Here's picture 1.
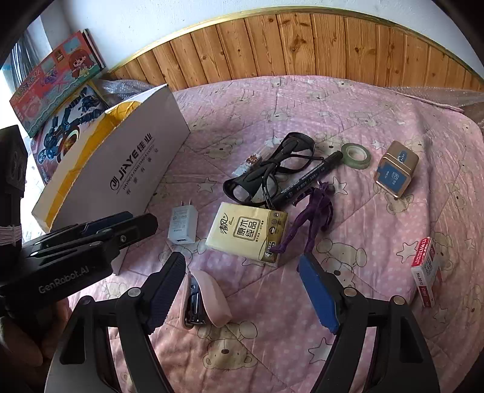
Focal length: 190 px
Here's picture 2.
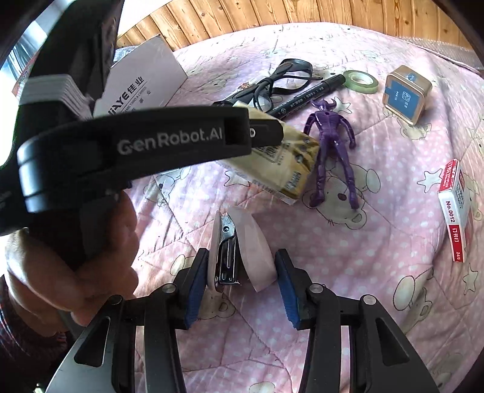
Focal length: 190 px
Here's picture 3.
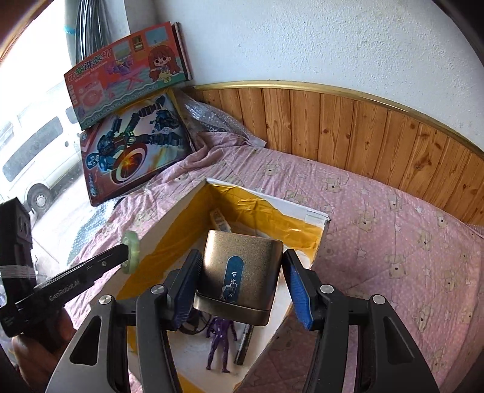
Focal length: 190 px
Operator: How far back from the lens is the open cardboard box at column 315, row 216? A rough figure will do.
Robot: 0.25 meters.
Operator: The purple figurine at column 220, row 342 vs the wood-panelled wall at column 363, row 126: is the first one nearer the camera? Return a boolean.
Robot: True
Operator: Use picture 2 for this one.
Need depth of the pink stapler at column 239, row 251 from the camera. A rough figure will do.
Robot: 0.12 meters.
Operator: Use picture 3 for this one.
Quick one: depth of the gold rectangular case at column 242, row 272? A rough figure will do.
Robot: 0.10 meters.
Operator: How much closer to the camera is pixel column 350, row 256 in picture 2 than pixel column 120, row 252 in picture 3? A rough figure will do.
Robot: 0.06 meters.
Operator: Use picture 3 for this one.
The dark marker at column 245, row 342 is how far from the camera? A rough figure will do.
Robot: 0.22 meters.
